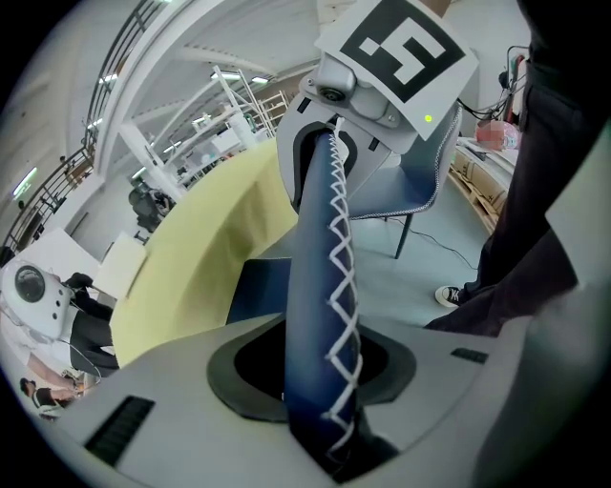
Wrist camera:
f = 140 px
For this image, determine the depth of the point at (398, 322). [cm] 64.7 cm.
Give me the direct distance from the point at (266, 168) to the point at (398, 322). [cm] 95.1 cm.
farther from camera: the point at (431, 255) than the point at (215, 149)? No.
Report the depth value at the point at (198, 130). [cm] 148.9 cm.
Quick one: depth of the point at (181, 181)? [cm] 205.3 cm.
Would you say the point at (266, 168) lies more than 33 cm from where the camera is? Yes.
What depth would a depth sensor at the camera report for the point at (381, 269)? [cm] 84.3 cm.
